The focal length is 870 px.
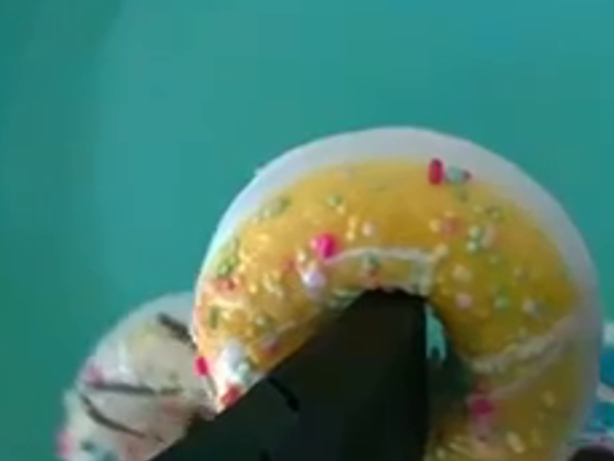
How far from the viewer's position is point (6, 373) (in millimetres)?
185

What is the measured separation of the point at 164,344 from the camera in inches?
6.66

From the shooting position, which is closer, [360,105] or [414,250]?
[414,250]

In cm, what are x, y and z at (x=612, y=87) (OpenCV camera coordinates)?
(5.8, -2.7, 15.8)

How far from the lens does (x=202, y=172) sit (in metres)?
0.179

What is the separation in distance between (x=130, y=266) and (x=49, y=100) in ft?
0.118

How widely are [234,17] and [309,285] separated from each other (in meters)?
0.082

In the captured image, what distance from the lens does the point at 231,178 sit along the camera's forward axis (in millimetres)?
178

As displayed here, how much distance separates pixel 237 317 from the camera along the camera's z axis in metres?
0.113

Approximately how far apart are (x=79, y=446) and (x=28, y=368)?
0.021m

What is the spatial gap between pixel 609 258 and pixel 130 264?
0.313ft

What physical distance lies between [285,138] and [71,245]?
0.048m

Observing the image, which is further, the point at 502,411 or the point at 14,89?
the point at 14,89

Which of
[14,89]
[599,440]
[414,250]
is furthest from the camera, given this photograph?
[14,89]

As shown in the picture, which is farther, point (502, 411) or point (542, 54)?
point (542, 54)

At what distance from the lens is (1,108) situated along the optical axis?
7.05 inches

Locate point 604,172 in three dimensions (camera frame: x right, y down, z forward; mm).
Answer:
(58, -11, 161)

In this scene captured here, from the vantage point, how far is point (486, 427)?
0.368ft

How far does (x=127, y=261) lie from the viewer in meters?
0.185

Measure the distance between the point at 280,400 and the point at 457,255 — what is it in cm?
3.8

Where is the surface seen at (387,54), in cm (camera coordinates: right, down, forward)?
(1.6, -3.4, 16.8)

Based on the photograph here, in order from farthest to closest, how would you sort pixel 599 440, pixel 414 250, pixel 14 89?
pixel 14 89
pixel 599 440
pixel 414 250

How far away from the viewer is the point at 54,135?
0.596 ft
